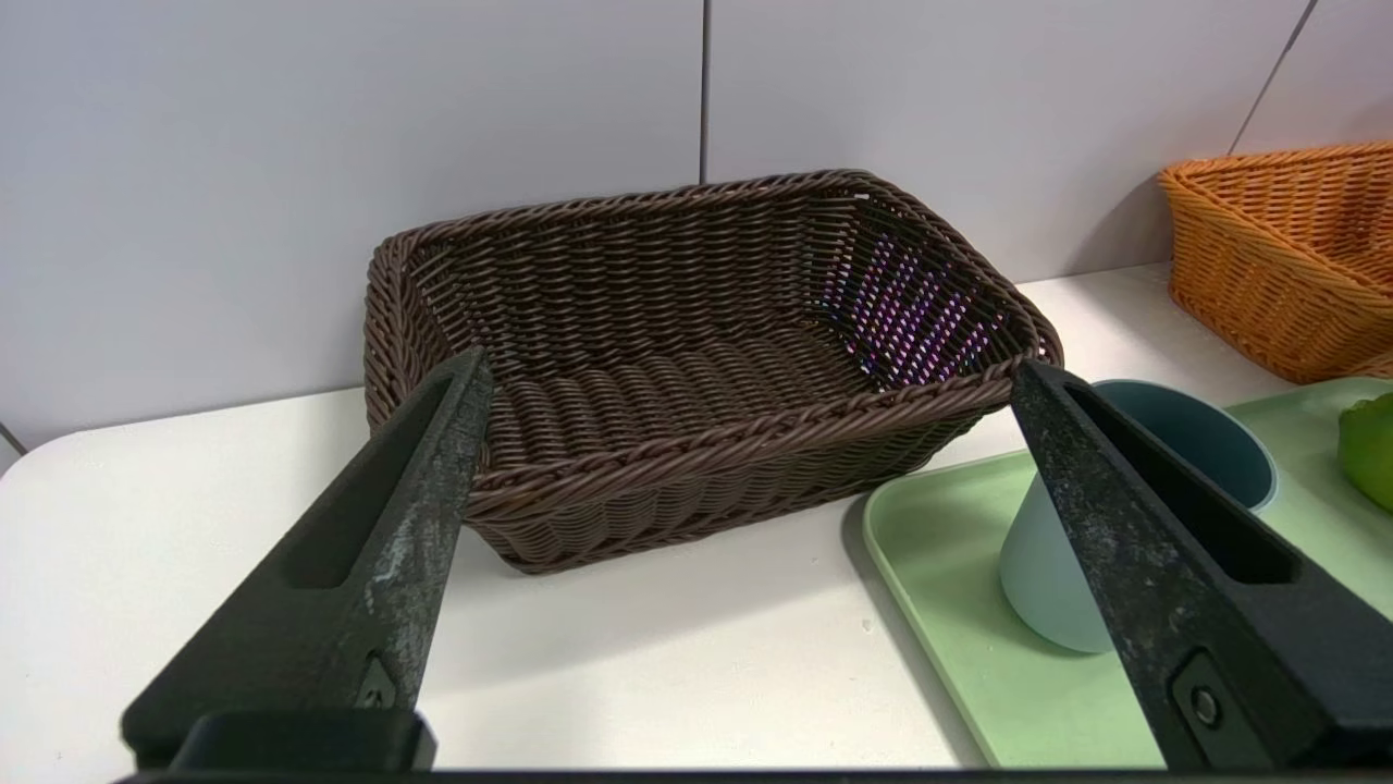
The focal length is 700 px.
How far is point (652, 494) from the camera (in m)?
0.29
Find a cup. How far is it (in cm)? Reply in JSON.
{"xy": [1197, 428], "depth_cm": 27.2}
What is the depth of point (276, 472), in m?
0.38
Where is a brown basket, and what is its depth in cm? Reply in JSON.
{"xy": [752, 335], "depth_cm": 45.6}
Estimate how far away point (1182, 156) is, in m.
0.50
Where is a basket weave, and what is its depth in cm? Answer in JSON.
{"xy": [1298, 333], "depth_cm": 42.8}
